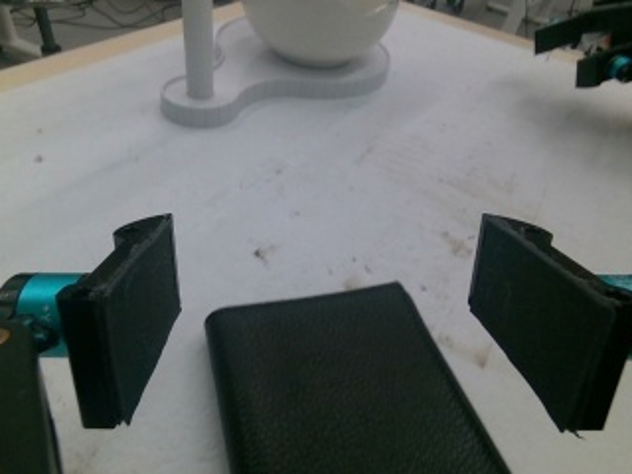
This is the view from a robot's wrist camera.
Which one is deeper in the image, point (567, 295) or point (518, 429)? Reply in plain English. Looks like point (518, 429).
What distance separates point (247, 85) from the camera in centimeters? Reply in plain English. It's roughly 33.4cm from the lens.
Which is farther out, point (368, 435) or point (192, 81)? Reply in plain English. Point (192, 81) sits farther back.
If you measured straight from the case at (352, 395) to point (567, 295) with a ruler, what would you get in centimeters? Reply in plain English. I'd say 9.8cm.
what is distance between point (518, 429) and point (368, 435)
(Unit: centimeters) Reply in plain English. Approximately 7.3cm.
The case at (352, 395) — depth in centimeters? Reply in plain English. 15.9cm.
